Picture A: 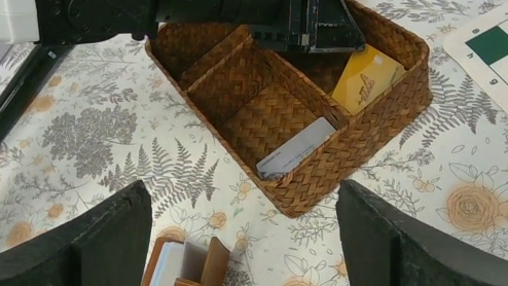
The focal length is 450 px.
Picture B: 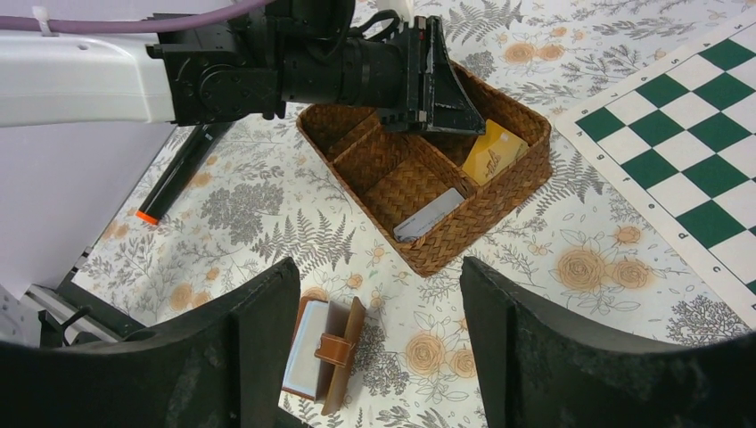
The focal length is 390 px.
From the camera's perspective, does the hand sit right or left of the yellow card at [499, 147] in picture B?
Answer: Left.
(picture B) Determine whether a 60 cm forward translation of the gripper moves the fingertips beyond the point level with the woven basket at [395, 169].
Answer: Yes.
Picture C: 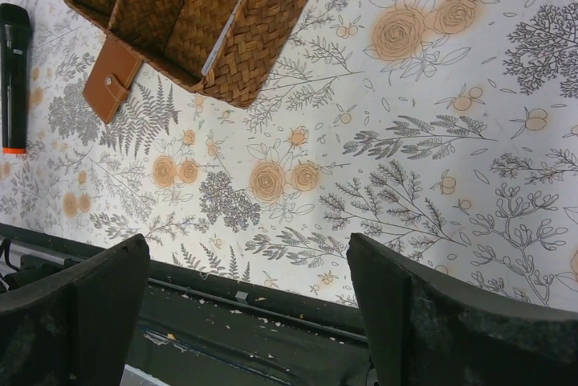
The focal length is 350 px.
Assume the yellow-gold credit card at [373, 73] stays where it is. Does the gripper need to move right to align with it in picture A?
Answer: Yes.
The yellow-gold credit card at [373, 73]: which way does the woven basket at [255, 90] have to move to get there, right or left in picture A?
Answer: Right.
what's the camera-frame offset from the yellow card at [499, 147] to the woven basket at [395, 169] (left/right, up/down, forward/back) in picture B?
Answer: 11.1 cm to the left, 1.4 cm down and 8.0 cm forward.
